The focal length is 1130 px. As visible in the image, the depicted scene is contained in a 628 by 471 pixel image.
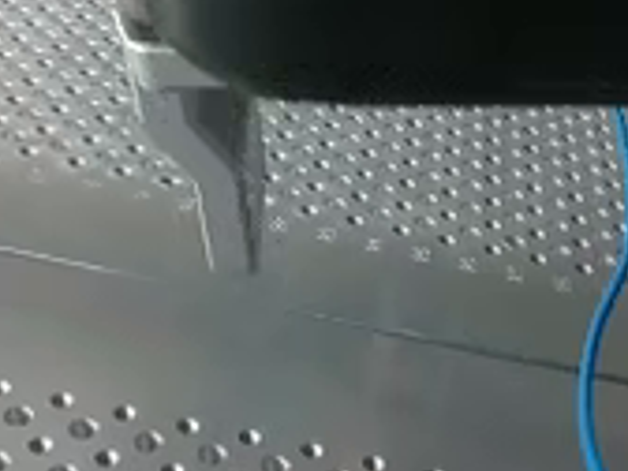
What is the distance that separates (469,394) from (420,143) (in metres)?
0.18

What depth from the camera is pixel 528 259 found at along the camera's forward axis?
47.6 cm

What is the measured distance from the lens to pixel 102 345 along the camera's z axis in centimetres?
38.9

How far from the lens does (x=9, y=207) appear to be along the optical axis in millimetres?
446

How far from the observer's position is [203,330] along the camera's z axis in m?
0.40

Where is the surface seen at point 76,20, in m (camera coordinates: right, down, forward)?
(-0.123, -0.112, 0.594)

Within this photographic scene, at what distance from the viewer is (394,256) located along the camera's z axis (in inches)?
18.18

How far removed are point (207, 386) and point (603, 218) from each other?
0.732ft

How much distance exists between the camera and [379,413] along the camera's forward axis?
1.255 feet

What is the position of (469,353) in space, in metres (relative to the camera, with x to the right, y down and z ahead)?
(0.057, 0.043, 0.417)

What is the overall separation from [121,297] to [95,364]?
0.124 ft

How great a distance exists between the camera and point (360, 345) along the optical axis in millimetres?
411

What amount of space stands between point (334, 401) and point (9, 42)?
0.913 feet

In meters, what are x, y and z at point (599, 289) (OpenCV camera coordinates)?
(0.118, 0.022, 0.465)

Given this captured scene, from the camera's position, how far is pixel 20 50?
0.56 metres

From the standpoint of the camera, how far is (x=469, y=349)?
0.42 meters

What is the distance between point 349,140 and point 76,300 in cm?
18.0

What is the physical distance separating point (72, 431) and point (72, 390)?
0.65 inches
